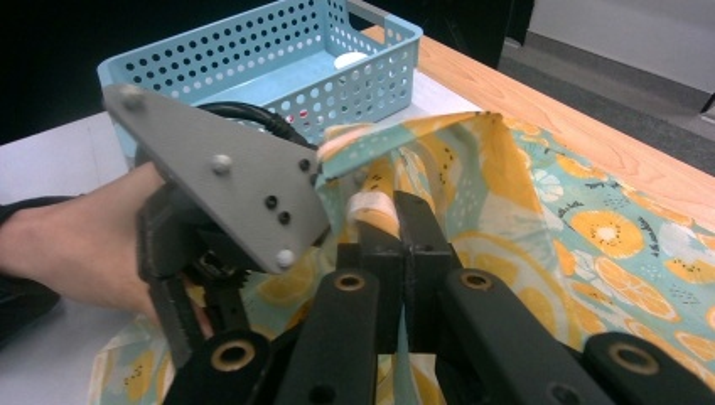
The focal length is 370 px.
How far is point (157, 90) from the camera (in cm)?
44.6
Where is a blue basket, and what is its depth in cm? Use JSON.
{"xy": [257, 58], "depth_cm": 48.6}
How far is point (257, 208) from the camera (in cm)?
12.7
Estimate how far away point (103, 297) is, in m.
0.190
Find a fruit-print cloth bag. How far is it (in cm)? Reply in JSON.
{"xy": [602, 257], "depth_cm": 26.5}
